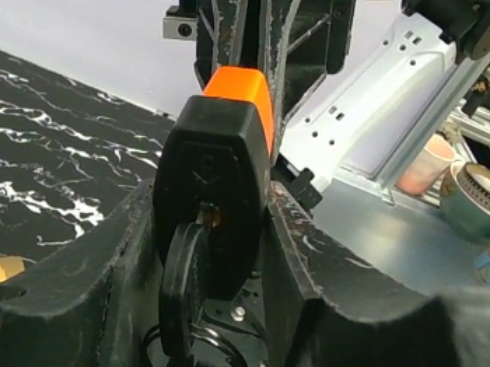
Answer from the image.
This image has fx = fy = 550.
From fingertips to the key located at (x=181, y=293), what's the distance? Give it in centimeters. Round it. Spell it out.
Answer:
five centimetres
